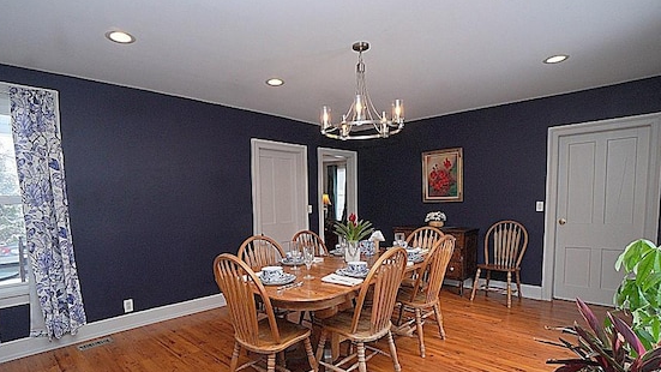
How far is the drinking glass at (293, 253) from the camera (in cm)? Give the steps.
Edge pixels: (296, 242), (293, 269)
True size: about 22.8 cm
Size in pixels = sqrt((296 - 293)^2 + (269 - 242)^2) = 27 px
Focal length: about 370 px
Distance = focal length * true size / size in pixels = 370 * 22.8 / 27 = 312.4 cm
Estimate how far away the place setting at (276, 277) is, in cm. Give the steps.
Edge pixels: (257, 276), (295, 276)
True size: about 25.1 cm
Size in pixels = 295 - 257 = 38 px
Distance = focal length * true size / size in pixels = 370 * 25.1 / 38 = 244.4 cm
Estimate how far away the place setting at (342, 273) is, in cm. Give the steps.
Edge pixels: (322, 281), (366, 263)
True size: about 33.1 cm
Size in pixels = sqrt((366 - 322)^2 + (281 - 263)^2) = 48 px
Distance = focal length * true size / size in pixels = 370 * 33.1 / 48 = 255.1 cm
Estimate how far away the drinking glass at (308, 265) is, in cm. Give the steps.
Edge pixels: (308, 246), (308, 280)
True size: about 27.0 cm
Size in pixels = 280 - 246 = 34 px
Distance = focal length * true size / size in pixels = 370 * 27.0 / 34 = 293.8 cm
